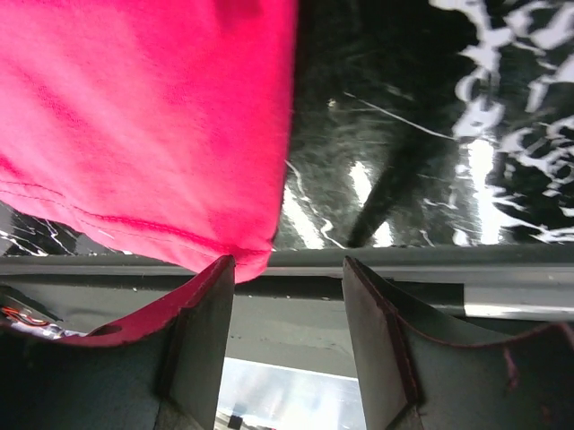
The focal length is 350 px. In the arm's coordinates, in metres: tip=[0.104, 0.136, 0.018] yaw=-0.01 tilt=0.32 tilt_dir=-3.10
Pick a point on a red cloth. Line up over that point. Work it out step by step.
Red cloth: at (144, 109)
Spot straight below the gripper: (294, 243)
Gap right in the picture ≈ -0.048 m
Gap up in the picture ≈ 0.065 m
Picture right, in the arm's axes = (cos(yaw), sin(yaw)) = (cos(-0.01), sin(-0.01)) = (1.000, -0.010)
Picture up, in the arm's axes = (-sin(yaw), cos(yaw)) = (0.010, 1.000)
Move = gap right × picture right + gap up × picture up = -0.048 × (1.000, -0.010) + 0.065 × (0.010, 1.000) = (-0.047, 0.065) m
Target = tip + move = (0.104, 0.136) + (-0.047, 0.065) = (0.057, 0.201) m
Distance to move = √((-0.047)² + 0.065²) = 0.080 m
Already lined up (within 0.02 m)? 0.080 ≥ 0.02, so no
